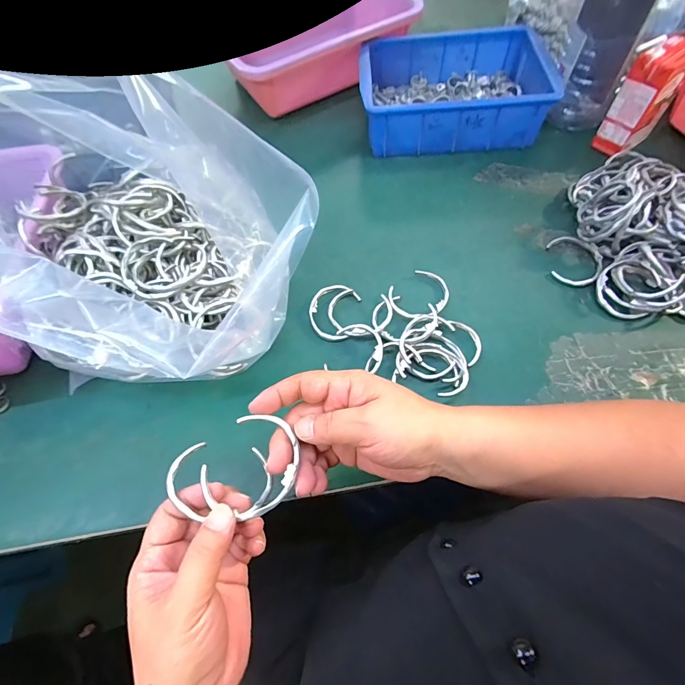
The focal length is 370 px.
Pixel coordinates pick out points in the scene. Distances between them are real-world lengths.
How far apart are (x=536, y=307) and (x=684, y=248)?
17.3cm

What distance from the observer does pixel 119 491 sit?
32.4 cm

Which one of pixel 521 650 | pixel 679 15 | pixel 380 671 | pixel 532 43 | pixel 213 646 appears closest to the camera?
pixel 521 650

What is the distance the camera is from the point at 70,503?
0.321 m

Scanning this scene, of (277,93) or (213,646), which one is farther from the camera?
(277,93)

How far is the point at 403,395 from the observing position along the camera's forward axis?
238 mm

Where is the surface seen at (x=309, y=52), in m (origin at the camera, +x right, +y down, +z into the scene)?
(-0.046, -0.401, 0.507)

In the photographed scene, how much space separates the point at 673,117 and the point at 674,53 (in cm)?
11.9

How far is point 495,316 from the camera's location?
38.0cm

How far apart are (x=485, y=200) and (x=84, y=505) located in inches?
21.08

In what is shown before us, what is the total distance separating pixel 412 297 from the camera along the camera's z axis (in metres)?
0.396

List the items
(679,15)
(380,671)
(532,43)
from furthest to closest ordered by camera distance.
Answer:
(679,15)
(532,43)
(380,671)

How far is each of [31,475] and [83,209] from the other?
265mm

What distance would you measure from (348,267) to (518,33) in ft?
1.361

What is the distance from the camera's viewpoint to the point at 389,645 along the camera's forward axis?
0.177 m

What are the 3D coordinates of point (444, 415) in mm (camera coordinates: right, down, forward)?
(66, 47, 239)

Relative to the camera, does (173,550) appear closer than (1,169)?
Yes

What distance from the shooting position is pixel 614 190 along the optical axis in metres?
0.397

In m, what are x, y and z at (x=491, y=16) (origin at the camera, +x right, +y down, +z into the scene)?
(0.290, -0.636, 0.714)

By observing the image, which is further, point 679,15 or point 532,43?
point 679,15

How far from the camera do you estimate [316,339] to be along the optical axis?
38.7 cm

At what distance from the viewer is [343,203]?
0.485 meters
